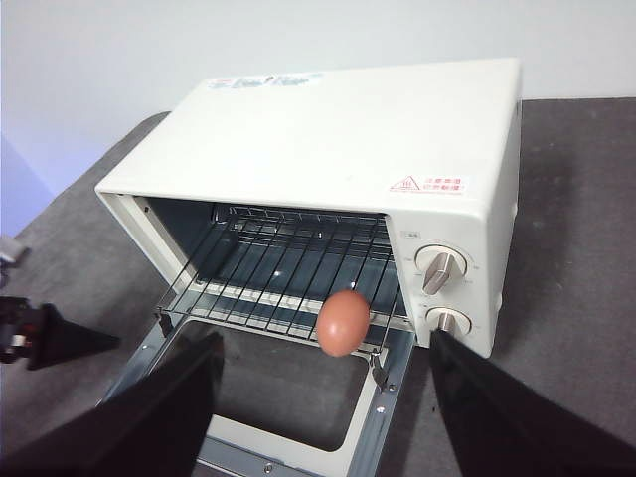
side shift to align with the oven seen at (347,128) ... 1.8 centimetres to the right
fingertips to the oven seen at (347,128) along approach axis ... 28.6 centimetres
